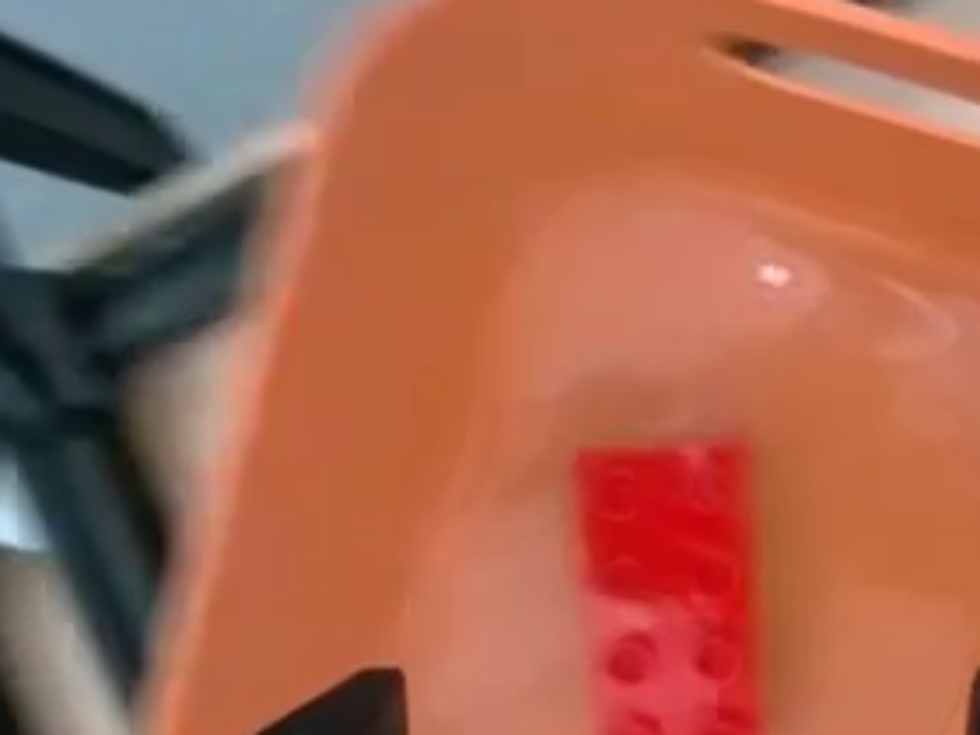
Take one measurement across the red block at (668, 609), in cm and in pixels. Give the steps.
Physical span ≈ 3.0 cm
Edge pixels: (594, 614), (754, 605)
Span in pixels = sqrt((754 - 594)^2 + (614 - 605)^2) = 160 px
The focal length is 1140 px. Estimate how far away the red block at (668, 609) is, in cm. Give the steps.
Depth = focal length * physical span / span in pixels = 1140 * 3.0 / 160 = 21.4 cm
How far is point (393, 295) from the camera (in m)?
0.185
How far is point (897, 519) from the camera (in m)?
0.217
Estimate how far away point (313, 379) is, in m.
0.170
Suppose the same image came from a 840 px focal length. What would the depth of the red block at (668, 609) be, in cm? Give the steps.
Depth = focal length * physical span / span in pixels = 840 * 3.0 / 160 = 15.8 cm
